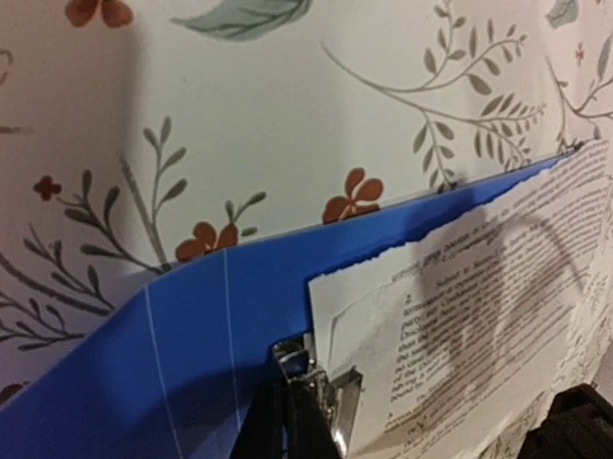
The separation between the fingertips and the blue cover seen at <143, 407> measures 33 mm.
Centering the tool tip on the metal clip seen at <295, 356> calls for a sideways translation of 3 mm to the right.
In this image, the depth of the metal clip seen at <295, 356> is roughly 95 mm.
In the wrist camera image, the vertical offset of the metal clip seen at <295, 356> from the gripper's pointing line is 8 mm up.
